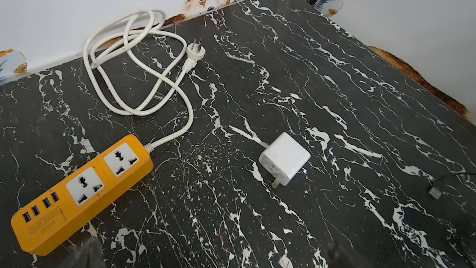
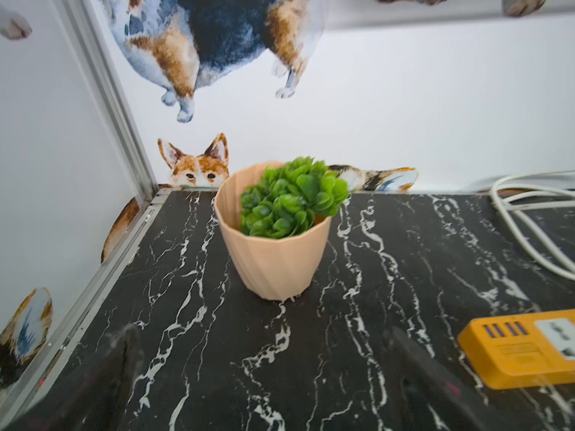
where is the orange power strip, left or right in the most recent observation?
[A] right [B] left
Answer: A
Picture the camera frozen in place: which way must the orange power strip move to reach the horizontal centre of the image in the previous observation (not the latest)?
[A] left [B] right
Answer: B
